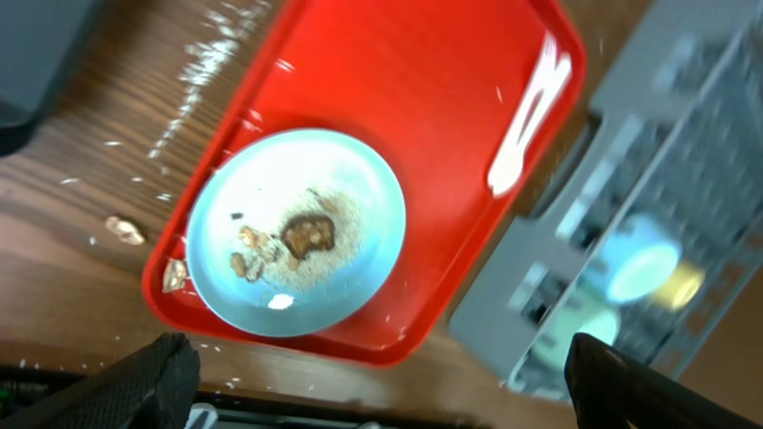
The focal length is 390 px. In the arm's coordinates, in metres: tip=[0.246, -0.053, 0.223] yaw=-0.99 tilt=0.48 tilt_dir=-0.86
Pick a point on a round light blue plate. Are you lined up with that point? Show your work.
Round light blue plate: pixel (298, 156)
Going straight down, the gripper lands at: (237, 153)
Offset right in the picture ≈ 0.045 m
Offset up in the picture ≈ -0.007 m
Picture right, in the arm's axes = (cos(yaw), sin(yaw)) = (cos(-0.99), sin(-0.99)) = (0.549, -0.836)
Picture up, in the arm's axes = (-sin(yaw), cos(yaw)) = (0.836, 0.549)
Move = offset right * picture right + offset up * picture up = 0.045 * (0.549, -0.836) + (-0.007) * (0.836, 0.549) = (0.019, -0.041) m
Goal = tip + move = (0.246, -0.053) + (0.019, -0.041) = (0.265, -0.094) m
Length of the move = sqrt(0.019^2 + (-0.041)^2) = 0.045 m
Lined up (within 0.02 m)? 0.045 >= 0.02, so no
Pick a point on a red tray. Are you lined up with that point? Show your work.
Red tray: pixel (379, 70)
Going straight down, the gripper lands at: (237, 153)
Offset right in the picture ≈ 0.119 m
Offset up in the picture ≈ 0.056 m
Picture right, in the arm's axes = (cos(yaw), sin(yaw)) = (cos(-0.99), sin(-0.99)) = (0.549, -0.836)
Picture up, in the arm's axes = (-sin(yaw), cos(yaw)) = (0.836, 0.549)
Move = offset right * picture right + offset up * picture up = 0.119 * (0.549, -0.836) + 0.056 * (0.836, 0.549) = (0.112, -0.069) m
Goal = tip + move = (0.246, -0.053) + (0.112, -0.069) = (0.358, -0.122) m
Length of the move = sqrt(0.112^2 + (-0.069)^2) = 0.132 m
Lined up (within 0.02 m)? 0.132 >= 0.02, so no
